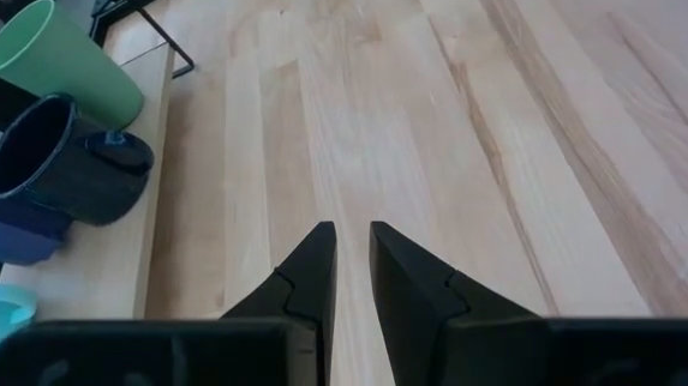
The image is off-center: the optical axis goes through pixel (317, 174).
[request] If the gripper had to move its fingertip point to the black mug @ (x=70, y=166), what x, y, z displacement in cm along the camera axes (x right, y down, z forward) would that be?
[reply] (-20.5, -2.6, 19.5)
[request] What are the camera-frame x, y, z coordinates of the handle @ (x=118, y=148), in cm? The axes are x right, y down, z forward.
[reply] (-16.2, -2.2, 31.6)
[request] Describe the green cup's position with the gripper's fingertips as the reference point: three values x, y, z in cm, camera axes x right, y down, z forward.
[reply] (-24.5, -12.0, 22.1)
